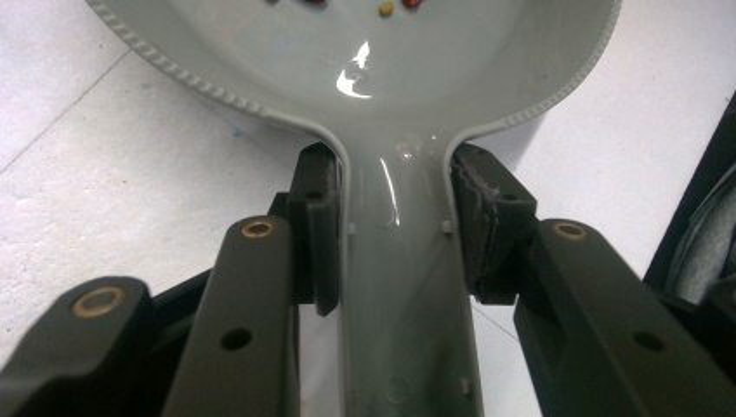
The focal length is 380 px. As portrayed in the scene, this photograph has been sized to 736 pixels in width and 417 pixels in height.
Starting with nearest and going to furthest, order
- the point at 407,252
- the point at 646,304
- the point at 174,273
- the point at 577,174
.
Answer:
1. the point at 646,304
2. the point at 407,252
3. the point at 174,273
4. the point at 577,174

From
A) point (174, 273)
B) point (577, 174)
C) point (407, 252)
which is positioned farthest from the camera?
point (577, 174)

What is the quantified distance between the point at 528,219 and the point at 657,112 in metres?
0.13

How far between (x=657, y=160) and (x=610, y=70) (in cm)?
4.3

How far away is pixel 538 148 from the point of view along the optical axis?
144 millimetres

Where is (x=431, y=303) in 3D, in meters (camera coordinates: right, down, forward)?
(0.015, 0.022, 0.087)

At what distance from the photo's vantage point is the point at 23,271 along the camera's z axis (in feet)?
0.34

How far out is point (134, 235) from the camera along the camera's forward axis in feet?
0.37

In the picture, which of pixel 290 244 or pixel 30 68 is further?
pixel 30 68

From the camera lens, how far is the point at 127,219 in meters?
0.11

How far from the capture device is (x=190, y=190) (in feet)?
0.39

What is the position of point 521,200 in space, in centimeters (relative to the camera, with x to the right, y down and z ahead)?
(3.2, -0.1, 7.8)

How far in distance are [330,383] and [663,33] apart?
0.20 meters

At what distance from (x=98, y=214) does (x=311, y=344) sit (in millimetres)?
75

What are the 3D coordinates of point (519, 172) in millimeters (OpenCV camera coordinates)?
(58, -13, 141)

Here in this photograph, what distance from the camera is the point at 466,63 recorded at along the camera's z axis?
0.13 metres

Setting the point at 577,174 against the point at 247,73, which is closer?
the point at 247,73

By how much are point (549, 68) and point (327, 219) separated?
0.09m

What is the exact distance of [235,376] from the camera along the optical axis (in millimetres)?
48

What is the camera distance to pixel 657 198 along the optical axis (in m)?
0.15

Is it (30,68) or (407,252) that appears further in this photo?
(30,68)

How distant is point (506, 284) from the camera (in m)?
0.09

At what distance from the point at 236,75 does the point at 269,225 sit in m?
0.06
